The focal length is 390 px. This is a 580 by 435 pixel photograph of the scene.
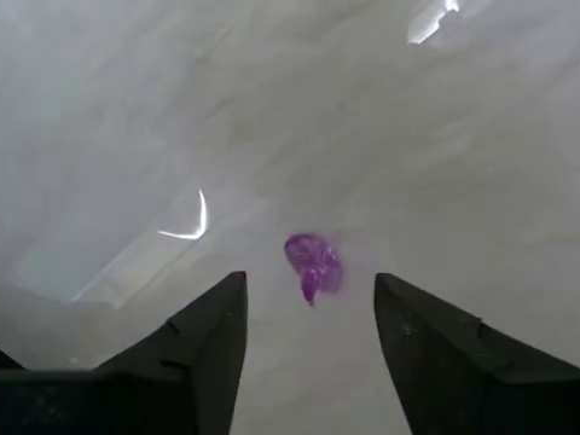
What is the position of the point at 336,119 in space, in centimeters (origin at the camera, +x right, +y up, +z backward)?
(1.4, 2.9, -11.7)

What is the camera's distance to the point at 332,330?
14.9 centimetres

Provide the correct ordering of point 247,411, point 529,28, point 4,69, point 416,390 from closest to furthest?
point 416,390 → point 529,28 → point 4,69 → point 247,411

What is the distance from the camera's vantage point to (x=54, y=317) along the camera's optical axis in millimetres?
165

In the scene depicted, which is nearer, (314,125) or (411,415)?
(411,415)

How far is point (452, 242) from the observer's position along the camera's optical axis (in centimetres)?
12.9

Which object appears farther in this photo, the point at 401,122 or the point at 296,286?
the point at 296,286

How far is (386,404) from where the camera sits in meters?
0.163

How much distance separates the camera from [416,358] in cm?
8.2

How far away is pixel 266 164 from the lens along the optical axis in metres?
0.125

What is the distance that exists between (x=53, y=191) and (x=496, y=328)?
0.166m

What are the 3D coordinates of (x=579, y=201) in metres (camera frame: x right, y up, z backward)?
(0.086, 0.005, -0.118)

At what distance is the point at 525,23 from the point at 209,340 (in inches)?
4.24

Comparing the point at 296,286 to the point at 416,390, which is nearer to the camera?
the point at 416,390

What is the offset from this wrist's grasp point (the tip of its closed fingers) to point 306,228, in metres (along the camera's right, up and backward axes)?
(-0.001, 0.016, -0.023)

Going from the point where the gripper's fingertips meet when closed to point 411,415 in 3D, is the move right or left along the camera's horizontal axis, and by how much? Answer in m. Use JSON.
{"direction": "right", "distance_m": 0.020}

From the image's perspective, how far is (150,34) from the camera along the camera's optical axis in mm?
112

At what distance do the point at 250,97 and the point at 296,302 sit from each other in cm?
7.5

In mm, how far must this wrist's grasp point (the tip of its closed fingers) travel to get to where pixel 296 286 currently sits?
34

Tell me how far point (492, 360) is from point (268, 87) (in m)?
0.089

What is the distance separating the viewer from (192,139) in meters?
0.124

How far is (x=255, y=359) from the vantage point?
161 millimetres

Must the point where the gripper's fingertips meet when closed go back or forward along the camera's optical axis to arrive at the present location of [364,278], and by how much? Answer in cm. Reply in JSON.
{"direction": "forward", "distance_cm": 2.8}

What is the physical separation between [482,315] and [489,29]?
0.303ft

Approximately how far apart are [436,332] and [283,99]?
0.076 meters

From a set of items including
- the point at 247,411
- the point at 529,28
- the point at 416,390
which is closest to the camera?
the point at 416,390

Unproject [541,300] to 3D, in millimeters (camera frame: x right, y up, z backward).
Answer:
(85, -28, -134)
